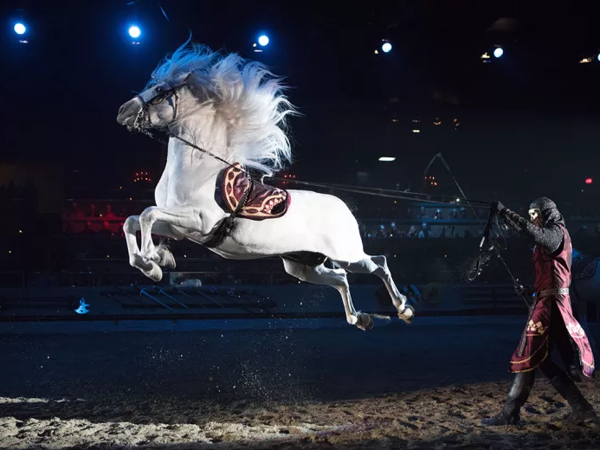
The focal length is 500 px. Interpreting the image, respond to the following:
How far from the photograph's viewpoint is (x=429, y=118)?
10249 millimetres

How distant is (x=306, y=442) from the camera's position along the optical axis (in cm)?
370

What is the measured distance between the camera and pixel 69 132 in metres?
9.79

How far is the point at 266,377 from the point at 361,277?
16.4 feet

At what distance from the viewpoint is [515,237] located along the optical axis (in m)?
11.5

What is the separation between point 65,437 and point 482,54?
860 centimetres

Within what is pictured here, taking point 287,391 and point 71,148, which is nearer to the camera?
point 287,391

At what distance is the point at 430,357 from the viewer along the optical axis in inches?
277

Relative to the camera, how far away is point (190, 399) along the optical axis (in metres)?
5.11

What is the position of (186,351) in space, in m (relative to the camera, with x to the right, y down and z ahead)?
(-1.65, 1.85, 7.28)

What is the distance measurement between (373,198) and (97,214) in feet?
20.0

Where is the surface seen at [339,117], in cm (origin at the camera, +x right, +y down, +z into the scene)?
(82, -222, 1040)

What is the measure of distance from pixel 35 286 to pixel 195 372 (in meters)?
5.07

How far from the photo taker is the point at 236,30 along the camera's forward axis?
774 centimetres

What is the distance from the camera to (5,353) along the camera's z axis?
7126 millimetres

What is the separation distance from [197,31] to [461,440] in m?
6.51

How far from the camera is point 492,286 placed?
10.2 metres

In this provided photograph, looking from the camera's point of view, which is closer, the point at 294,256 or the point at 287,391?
the point at 294,256

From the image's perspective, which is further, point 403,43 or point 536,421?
point 403,43

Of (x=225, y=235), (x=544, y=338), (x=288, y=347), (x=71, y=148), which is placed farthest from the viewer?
(x=71, y=148)

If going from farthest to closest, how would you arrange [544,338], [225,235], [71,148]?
[71,148]
[544,338]
[225,235]

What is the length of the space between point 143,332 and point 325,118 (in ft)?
17.9

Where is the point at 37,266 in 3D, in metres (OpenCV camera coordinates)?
(-5.20, 0.83, 9.84)
